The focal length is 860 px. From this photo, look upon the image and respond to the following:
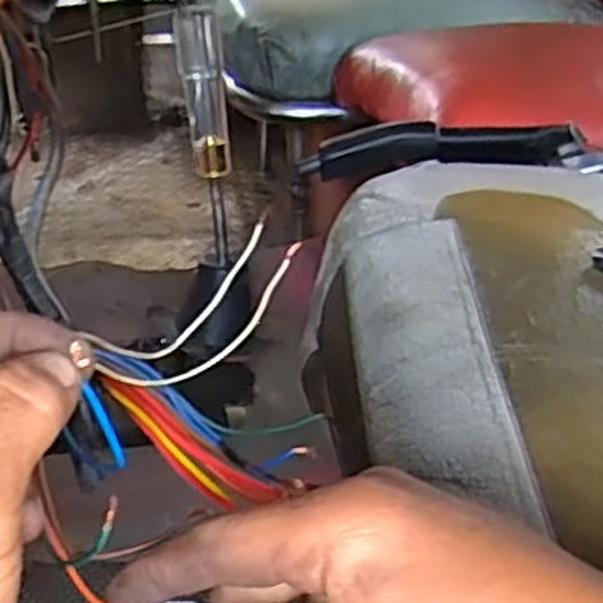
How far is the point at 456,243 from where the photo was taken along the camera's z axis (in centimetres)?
51.4

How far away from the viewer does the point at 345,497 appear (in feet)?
0.732

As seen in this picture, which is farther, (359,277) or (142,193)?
(142,193)

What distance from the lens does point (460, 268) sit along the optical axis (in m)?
0.489

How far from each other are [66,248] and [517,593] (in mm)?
1105

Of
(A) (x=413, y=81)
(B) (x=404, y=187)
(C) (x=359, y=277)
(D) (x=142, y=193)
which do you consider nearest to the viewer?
(C) (x=359, y=277)

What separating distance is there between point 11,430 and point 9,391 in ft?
0.036

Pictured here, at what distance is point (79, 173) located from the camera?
1.437 meters

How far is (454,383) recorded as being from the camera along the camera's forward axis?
41.2cm

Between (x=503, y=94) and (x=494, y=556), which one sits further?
(x=503, y=94)

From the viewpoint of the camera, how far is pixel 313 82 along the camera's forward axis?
938 mm

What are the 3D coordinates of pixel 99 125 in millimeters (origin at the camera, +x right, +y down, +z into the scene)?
(-380, -331, 1614)

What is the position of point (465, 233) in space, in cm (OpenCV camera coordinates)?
(9.7, -4.0, 52.6)

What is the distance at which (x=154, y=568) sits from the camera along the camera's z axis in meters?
0.252

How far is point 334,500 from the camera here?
8.82 inches

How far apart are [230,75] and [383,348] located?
617mm

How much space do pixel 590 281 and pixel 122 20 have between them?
1.236 metres

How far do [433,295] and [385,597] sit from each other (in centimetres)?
27.4

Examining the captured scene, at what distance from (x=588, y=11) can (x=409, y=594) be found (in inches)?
37.06

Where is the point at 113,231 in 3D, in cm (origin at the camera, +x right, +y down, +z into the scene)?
(-27.5, -10.2, 124.8)

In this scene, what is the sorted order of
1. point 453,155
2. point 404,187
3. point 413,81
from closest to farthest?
point 404,187, point 453,155, point 413,81

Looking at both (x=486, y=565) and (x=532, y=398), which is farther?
(x=532, y=398)

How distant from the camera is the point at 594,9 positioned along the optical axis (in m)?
1.014
